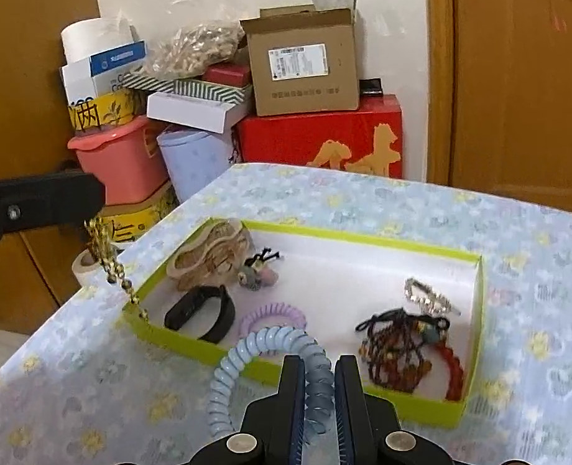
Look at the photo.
<question>How far from the camera would you say pixel [156, 303] is in mm? Number only.</question>
<answer>339</answer>
<question>Pixel [544, 136] is less than 700 mm from camera, true? (Y/N)</question>
<answer>N.</answer>
<question>Estimate how far from the lens pixel [371, 214] is. Answer in mm. Number only.</question>
<answer>428</answer>
<question>Can you estimate how far pixel [156, 303] is from pixel [544, 136] in mm? Number only.</question>
<answer>1055</answer>
<question>If I'm looking through this camera, how far away is pixel [473, 184] in mm? Number only.</question>
<answer>1013</answer>
<question>does pixel [57, 177] sit closer to the lens than pixel [253, 114] does
(Y/N)</question>
<answer>Y.</answer>
<question>Pixel [68, 268] — depth in mm? Number only.</question>
<answer>907</answer>
